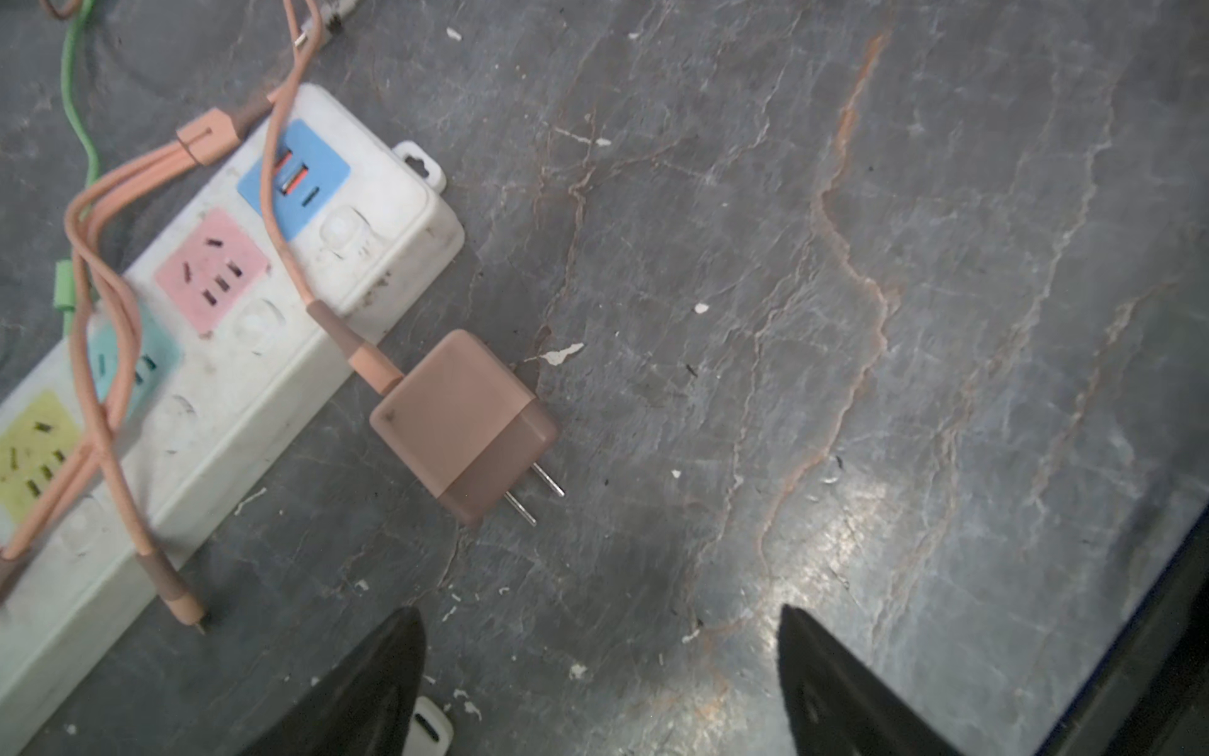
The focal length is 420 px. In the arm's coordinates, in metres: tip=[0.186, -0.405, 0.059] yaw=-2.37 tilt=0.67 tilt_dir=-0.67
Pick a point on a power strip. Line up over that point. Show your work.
Power strip: at (366, 262)
Where the gripper would land: (611, 573)
Offset right in the picture ≈ -0.080 m
Offset up in the picture ≈ 0.097 m
Picture right, in the arm's axes = (cos(yaw), sin(yaw)) = (cos(-2.37), sin(-2.37)) = (-0.717, -0.697)
Picture up, in the arm's axes = (-sin(yaw), cos(yaw)) = (0.697, -0.717)
Move = offset right × picture right + offset up × picture up = -0.080 × (-0.717, -0.697) + 0.097 × (0.697, -0.717) = (0.125, -0.014) m
New position = tip + move = (0.186, -0.405) + (0.125, -0.014) = (0.311, -0.419) m
Length of the move = √(0.125² + (-0.014)²) = 0.126 m
Lined up before the move (within 0.02 m)? 0.126 ≥ 0.02, so no
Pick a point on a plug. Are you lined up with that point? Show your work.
Plug: at (465, 426)
Where the gripper would land: (611, 573)
Offset right in the picture ≈ -0.043 m
Offset up in the picture ≈ 0.045 m
Picture right, in the arm's axes = (cos(yaw), sin(yaw)) = (cos(-2.37), sin(-2.37)) = (-0.717, -0.697)
Picture up, in the arm's axes = (-sin(yaw), cos(yaw)) = (0.697, -0.717)
Move = offset right × picture right + offset up × picture up = -0.043 × (-0.717, -0.697) + 0.045 × (0.697, -0.717) = (0.062, -0.002) m
New position = tip + move = (0.186, -0.405) + (0.062, -0.002) = (0.248, -0.407) m
Length of the move = √(0.062² + (-0.002)²) = 0.062 m
Lined up (within 0.02 m)? 0.062 ≥ 0.02, so no
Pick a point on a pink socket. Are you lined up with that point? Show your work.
Pink socket: at (213, 268)
Where the gripper would land: (611, 573)
Offset right in the picture ≈ -0.139 m
Offset up in the picture ≈ 0.099 m
Picture right, in the arm's axes = (cos(yaw), sin(yaw)) = (cos(-2.37), sin(-2.37)) = (-0.717, -0.697)
Picture up, in the arm's axes = (-sin(yaw), cos(yaw)) = (0.697, -0.717)
Move = offset right × picture right + offset up × picture up = -0.139 × (-0.717, -0.697) + 0.099 × (0.697, -0.717) = (0.169, 0.026) m
New position = tip + move = (0.186, -0.405) + (0.169, 0.026) = (0.355, -0.379) m
Length of the move = √(0.169² + 0.026²) = 0.171 m
Lined up (within 0.02 m)? 0.171 ≥ 0.02, so no
